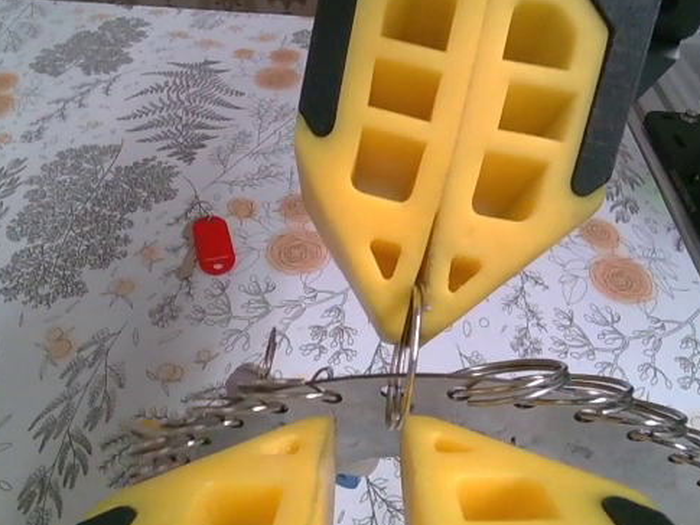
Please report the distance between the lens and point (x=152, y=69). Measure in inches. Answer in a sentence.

The z-distance from the camera to point (x=152, y=69) is 19.9 in.

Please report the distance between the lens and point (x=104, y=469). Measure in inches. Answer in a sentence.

The z-distance from the camera to point (x=104, y=469) is 10.2 in.

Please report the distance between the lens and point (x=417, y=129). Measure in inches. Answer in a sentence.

The z-distance from the camera to point (x=417, y=129) is 3.4 in.

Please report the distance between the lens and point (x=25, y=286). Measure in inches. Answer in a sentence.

The z-distance from the camera to point (x=25, y=286) is 13.0 in.

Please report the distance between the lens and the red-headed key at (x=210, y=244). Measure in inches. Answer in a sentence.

The z-distance from the camera to the red-headed key at (x=210, y=244) is 13.7 in.

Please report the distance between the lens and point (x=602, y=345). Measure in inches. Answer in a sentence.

The z-distance from the camera to point (x=602, y=345) is 12.3 in.

